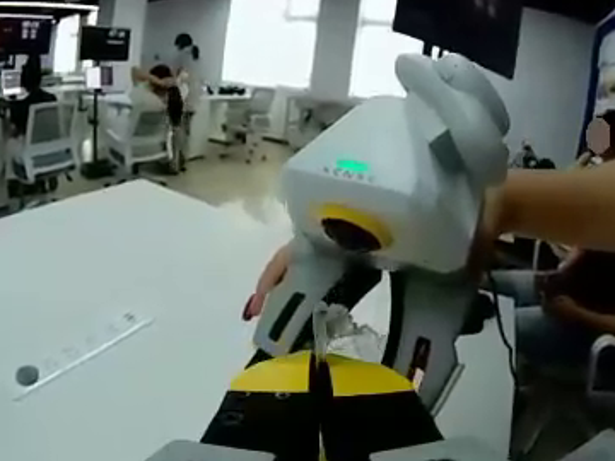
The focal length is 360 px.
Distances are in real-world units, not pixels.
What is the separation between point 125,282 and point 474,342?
654mm

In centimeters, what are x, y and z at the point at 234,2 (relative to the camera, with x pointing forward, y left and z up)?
(502.2, 124.4, 370.8)

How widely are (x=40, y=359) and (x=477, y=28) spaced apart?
1.158 meters

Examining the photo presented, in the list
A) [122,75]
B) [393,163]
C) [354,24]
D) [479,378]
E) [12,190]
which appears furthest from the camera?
[354,24]

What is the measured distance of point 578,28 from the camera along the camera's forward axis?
301.4cm

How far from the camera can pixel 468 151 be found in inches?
4.20

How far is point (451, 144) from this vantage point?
110 mm

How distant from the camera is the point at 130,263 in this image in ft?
2.274

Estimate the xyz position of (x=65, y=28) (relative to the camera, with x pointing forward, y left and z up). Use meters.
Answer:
(4.936, 4.695, 3.642)

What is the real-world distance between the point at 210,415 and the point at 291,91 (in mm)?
5062

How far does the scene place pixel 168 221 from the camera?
90.9 cm

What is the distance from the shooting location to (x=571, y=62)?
10.582 ft

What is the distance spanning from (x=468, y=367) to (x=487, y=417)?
0.109 meters

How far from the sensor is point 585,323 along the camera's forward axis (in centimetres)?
82.7

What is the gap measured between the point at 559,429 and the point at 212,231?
1.470 m

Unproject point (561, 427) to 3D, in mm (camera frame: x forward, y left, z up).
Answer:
(1011, -976, -826)

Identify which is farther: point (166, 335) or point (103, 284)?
point (103, 284)

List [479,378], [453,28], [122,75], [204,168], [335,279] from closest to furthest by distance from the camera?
[335,279]
[479,378]
[453,28]
[122,75]
[204,168]

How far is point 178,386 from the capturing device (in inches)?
17.32

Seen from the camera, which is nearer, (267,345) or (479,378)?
(267,345)

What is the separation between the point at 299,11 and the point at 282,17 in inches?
11.55

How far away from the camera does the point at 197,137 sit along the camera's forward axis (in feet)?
13.694

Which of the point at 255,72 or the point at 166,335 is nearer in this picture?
the point at 166,335
